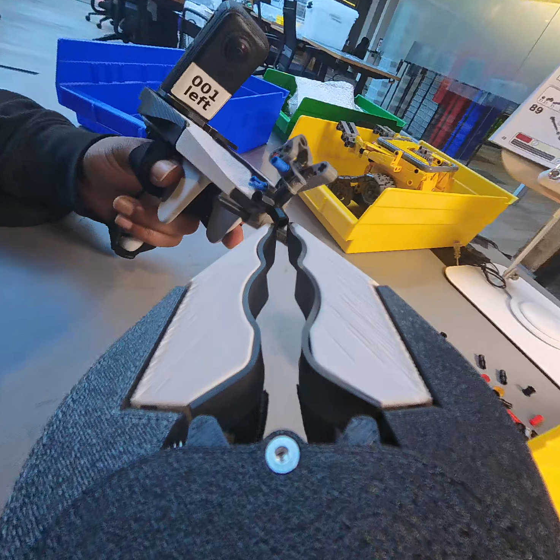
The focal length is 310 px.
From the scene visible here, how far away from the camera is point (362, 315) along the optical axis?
0.280ft

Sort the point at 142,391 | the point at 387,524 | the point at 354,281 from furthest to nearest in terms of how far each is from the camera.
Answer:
the point at 354,281, the point at 142,391, the point at 387,524

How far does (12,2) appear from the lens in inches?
133.94

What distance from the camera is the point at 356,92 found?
313.4 centimetres

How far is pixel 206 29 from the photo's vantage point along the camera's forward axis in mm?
210

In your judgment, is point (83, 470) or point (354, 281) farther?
point (354, 281)

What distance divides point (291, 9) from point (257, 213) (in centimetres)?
362.3

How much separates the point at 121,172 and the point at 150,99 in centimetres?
6.7

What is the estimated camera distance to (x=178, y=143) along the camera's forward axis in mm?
165

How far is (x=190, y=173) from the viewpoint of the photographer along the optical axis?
17.4cm

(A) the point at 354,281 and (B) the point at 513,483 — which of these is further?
(A) the point at 354,281

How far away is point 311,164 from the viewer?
12.6cm

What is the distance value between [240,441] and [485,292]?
0.376 metres

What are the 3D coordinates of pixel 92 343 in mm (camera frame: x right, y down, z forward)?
(-127, 42, 215)

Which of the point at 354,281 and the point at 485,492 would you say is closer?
the point at 485,492

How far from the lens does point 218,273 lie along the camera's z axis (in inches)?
4.01

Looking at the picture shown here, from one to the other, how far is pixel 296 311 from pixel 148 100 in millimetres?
203

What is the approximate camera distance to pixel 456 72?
13.258ft

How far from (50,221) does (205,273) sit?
266 millimetres

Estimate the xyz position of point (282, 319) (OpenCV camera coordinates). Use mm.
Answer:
(2, 34, 280)

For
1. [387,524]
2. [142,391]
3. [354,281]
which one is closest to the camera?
[387,524]

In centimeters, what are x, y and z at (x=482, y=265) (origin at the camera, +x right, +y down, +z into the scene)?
(30.4, -2.5, 45.3)

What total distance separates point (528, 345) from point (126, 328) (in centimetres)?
41.7
